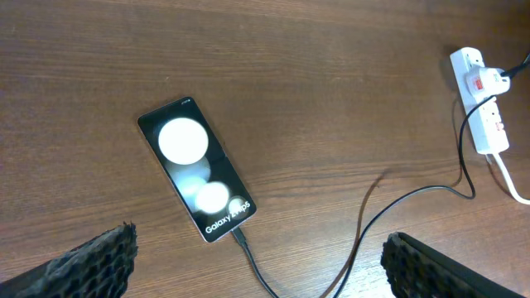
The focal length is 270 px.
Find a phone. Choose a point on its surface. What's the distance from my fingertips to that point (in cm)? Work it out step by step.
Where the fingertips would meet: at (262, 244), depth ≈ 9.5 cm
Phone: at (185, 144), depth ≈ 31.4 cm
Ahead = object depth − fingertip depth = 31.4 − 9.5 = 21.9 cm
Right of the fingertips ≈ -9.3 cm
Down from the fingertips ≈ -4.0 cm
Distance = √(ahead² + right² + down²) = √(21.9² + (-9.3)² + (-4.0)²) = 24.1 cm
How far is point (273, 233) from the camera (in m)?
0.335
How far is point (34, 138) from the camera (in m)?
0.272
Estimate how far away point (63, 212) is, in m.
0.267
